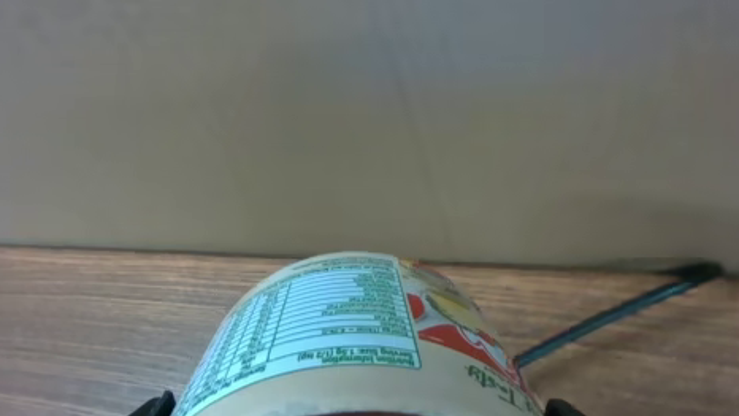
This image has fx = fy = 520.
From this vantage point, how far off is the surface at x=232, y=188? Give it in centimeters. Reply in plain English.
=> The surface at x=232, y=188 has a depth from the camera of 25.3 cm.
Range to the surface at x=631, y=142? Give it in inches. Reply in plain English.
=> From where the picture was taken, the surface at x=631, y=142 is about 6.7 in away.
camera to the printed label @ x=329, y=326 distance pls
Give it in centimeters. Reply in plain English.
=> Seen from the camera, the printed label @ x=329, y=326 lies at a depth of 7.8 cm.
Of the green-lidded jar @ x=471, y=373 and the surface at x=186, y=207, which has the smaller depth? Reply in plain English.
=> Of the green-lidded jar @ x=471, y=373 and the surface at x=186, y=207, the shallower in depth is the green-lidded jar @ x=471, y=373.
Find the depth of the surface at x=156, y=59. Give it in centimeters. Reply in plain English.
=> The depth of the surface at x=156, y=59 is 19.3 cm.
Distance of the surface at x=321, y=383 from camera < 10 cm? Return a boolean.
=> true
